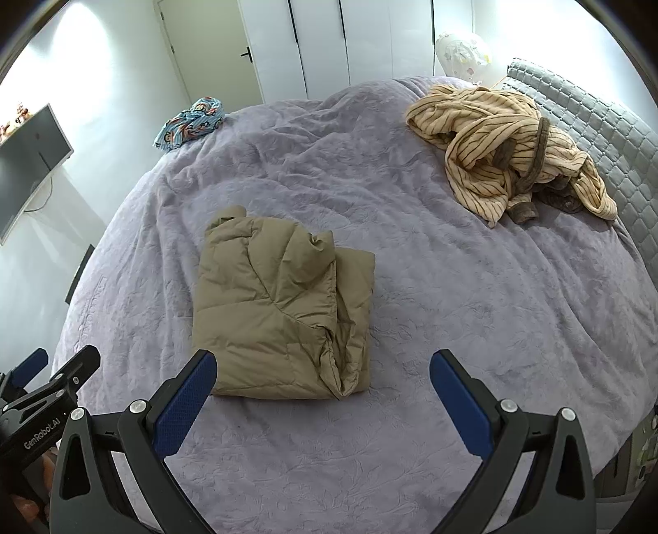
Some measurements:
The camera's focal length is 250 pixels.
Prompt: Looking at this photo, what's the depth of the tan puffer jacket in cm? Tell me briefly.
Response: Approximately 33.7cm.

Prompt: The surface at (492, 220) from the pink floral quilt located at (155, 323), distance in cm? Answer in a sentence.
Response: There isn't a pink floral quilt in this view.

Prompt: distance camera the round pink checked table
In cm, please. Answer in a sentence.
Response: I can't see the round pink checked table here.

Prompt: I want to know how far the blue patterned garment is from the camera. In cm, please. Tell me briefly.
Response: Looks like 94.6cm.

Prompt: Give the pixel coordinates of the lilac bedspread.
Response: (472, 287)

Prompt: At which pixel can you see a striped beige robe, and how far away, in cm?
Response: (506, 151), 43.3cm

